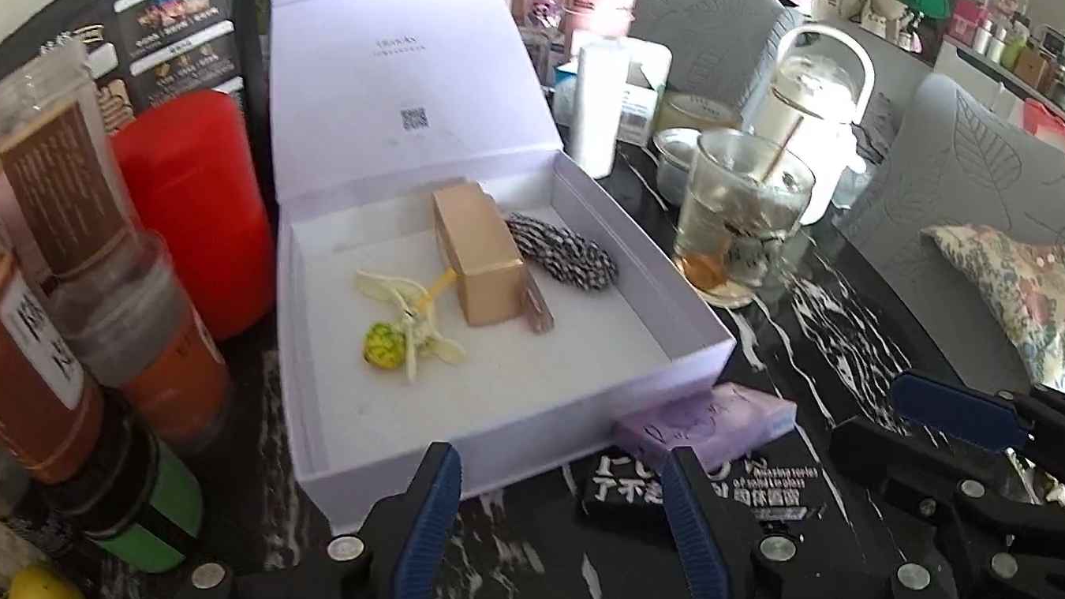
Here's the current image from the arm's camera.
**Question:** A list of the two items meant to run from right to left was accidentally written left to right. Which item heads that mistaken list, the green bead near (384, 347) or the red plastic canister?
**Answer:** the red plastic canister

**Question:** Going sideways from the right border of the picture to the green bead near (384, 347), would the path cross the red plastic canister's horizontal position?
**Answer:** no

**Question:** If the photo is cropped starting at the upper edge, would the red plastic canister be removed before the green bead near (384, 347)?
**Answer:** yes

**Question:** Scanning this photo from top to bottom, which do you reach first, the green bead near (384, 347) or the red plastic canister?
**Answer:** the red plastic canister

